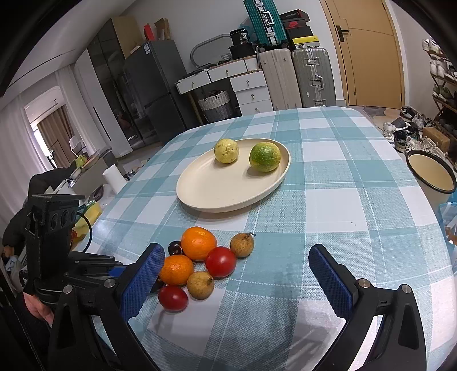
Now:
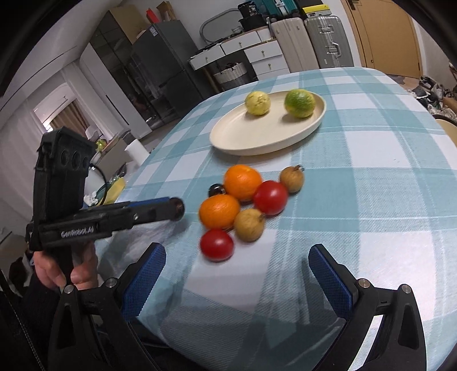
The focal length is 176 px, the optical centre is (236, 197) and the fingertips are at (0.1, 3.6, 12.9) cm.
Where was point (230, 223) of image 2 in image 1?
[184, 281]
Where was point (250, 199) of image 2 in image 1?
[203, 260]
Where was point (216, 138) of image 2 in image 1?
[181, 188]
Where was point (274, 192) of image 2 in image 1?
[223, 259]
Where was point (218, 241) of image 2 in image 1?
[174, 296]
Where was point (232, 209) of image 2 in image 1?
[186, 270]
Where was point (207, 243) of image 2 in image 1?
[165, 297]
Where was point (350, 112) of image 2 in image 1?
[316, 166]
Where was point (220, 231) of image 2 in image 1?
[176, 287]
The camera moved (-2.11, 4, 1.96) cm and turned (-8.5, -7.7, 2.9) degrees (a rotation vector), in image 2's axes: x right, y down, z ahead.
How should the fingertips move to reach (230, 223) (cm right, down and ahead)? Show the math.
Match in image 1: (184, 281)
Lens distortion: too large to triangulate
Estimated depth ≈ 15.5 cm
Right of the camera = (x - centre x) * depth / focal length = (230 - 236) * 15.5 / 176 = -0.5 cm
Down from the camera = (y - centre y) * depth / focal length = (223 - 197) * 15.5 / 176 = 2.3 cm
From the fingertips = (right, down, depth) - fingertips = (-0.5, 2.3, 15.5) - (0.1, 3.6, 12.9) = (-0.6, -1.3, 2.6) cm
Would the fingertips close on that exact spot? no
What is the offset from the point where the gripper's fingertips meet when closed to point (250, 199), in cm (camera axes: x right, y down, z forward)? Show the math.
Match in image 1: (203, 260)
Lens distortion: too large to triangulate
Estimated depth ≈ 17.5 cm
Right of the camera = (x - centre x) * depth / focal length = (250 - 236) * 17.5 / 176 = 1.4 cm
Down from the camera = (y - centre y) * depth / focal length = (199 - 197) * 17.5 / 176 = 0.2 cm
From the fingertips = (right, down, depth) - fingertips = (1.4, 0.2, 17.5) - (0.1, 3.6, 12.9) = (1.3, -3.4, 4.6) cm
Would the fingertips close on that exact spot? no
